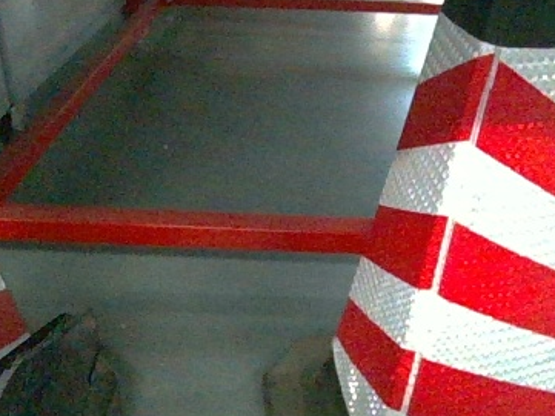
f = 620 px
The depth of the spot at (122, 412) minus the depth of the spot at (422, 158) comes out to 10 inches.
The spot at (372, 258) and the spot at (68, 114) differ in depth, and the closer of them is the spot at (372, 258).
The distance separating the spot at (509, 154) and the spot at (122, 412) is roughly 22 inches.
The straight-line distance between the spot at (68, 114) and the spot at (422, 158) is 37 inches.
The spot at (509, 154) and the spot at (325, 386) differ in depth, and the closer of them is the spot at (509, 154).
In this image, the depth of the spot at (123, 376) is roughly 32 inches.
